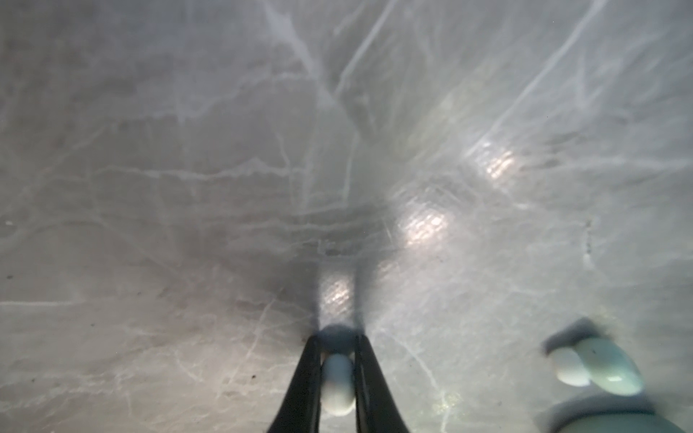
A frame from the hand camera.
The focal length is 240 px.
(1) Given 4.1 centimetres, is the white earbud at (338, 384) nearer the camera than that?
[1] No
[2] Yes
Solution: [1] No
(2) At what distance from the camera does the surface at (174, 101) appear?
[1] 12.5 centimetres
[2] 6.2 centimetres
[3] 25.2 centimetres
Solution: [2] 6.2 centimetres
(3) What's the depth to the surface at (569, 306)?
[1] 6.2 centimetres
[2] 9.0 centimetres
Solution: [2] 9.0 centimetres
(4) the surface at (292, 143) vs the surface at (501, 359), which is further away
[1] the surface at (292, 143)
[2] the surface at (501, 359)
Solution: [2] the surface at (501, 359)
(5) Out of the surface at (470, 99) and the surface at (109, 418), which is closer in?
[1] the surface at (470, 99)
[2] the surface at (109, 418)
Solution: [1] the surface at (470, 99)
